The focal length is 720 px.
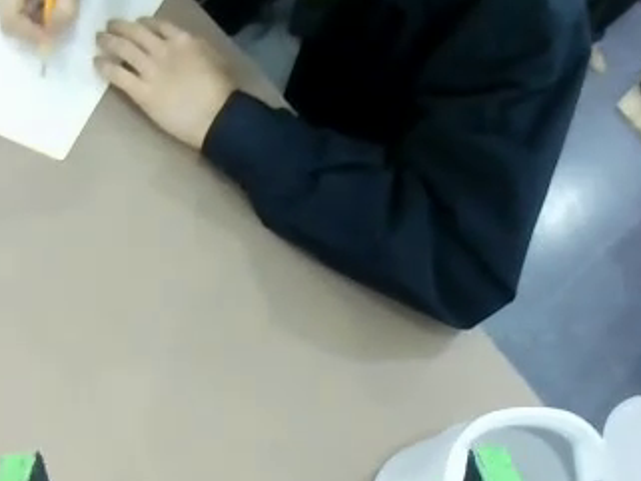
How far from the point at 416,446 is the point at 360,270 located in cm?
14.5

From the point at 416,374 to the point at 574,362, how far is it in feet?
3.918

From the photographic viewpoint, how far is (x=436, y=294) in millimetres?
553

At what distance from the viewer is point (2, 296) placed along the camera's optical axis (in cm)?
52.7

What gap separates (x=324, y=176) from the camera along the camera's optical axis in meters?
0.567

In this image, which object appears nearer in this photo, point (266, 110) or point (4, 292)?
point (4, 292)

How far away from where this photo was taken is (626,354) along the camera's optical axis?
5.517 feet

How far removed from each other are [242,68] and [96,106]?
14.4 centimetres

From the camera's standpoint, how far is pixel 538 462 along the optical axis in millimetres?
494

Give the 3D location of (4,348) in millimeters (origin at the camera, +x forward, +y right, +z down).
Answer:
(508, -239, 79)

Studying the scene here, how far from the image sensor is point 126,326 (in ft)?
1.774

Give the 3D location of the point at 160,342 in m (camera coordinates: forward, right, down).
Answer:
(0.540, -0.122, 0.077)

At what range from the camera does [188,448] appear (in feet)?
1.666

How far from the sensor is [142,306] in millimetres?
550

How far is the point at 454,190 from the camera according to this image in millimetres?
541

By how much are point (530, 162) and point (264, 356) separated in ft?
0.819

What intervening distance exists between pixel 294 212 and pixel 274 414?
0.514ft

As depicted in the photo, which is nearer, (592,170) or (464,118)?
(464,118)

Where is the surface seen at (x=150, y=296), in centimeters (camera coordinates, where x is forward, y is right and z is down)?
(55.5, -13.3, 4.3)

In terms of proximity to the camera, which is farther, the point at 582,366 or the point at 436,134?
the point at 582,366

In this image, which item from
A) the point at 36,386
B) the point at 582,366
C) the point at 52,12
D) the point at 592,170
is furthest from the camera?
the point at 592,170

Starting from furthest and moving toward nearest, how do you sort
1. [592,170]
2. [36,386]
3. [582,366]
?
[592,170], [582,366], [36,386]

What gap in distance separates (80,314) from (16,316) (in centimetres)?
5.1
